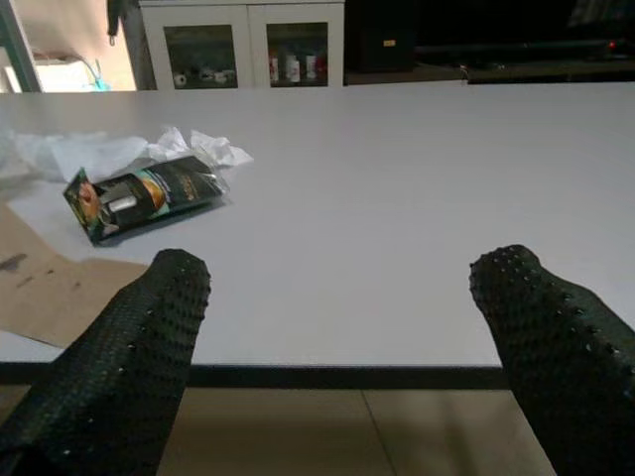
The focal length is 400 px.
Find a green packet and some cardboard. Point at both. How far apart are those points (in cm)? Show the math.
Green packet: at (120, 203), depth ≈ 25.8 cm
Cardboard: at (54, 295), depth ≈ 21.1 cm
Gap across the image ≈ 5.4 cm
Depth gap = 25.8 − 21.1 = 4.7 cm
Distance = √(gap across the image² + depth gap²) = √(5.4² + 4.7²) = 7.2 cm
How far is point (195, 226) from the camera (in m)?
0.278
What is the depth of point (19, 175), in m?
0.345
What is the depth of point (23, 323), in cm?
19.5
